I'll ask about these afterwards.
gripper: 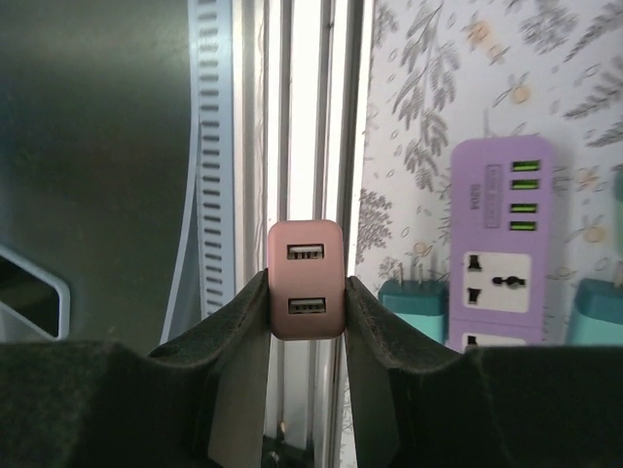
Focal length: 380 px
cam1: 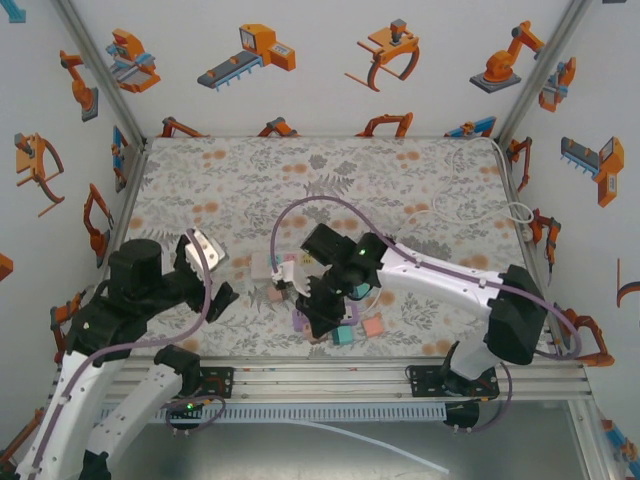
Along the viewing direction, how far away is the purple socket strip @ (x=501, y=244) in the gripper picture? Looks like 20.7 cm.
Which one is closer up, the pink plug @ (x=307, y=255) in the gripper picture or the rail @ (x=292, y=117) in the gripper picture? The pink plug is in front.
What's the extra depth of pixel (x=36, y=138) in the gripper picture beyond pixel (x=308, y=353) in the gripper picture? Depth difference is 8.4 cm.
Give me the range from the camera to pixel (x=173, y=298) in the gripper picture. Pixel (x=173, y=298) in the gripper picture sits about 36.4 cm away.
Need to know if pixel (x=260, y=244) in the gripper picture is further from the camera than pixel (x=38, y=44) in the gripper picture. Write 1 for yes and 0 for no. 0
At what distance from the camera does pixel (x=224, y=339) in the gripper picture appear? It's about 8.3 cm away.
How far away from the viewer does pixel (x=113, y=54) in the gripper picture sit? I'd say 33.0 cm.
